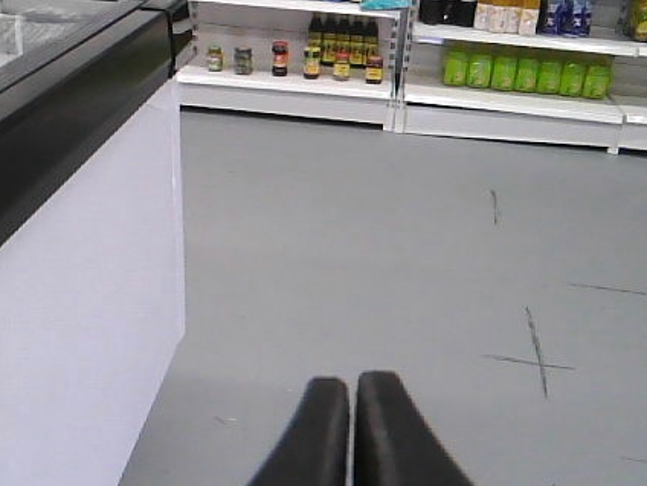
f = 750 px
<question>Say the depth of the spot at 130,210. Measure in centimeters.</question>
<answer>~85.5 centimeters</answer>
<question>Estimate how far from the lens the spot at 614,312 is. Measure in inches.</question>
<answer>~76.4 inches</answer>
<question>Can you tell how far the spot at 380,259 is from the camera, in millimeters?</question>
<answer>~2123 millimeters</answer>
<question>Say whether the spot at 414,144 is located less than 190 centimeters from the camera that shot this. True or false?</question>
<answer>false</answer>
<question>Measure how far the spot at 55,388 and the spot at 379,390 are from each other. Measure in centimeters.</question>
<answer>~62.5 centimeters</answer>
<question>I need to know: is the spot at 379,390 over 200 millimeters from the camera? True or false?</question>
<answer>false</answer>
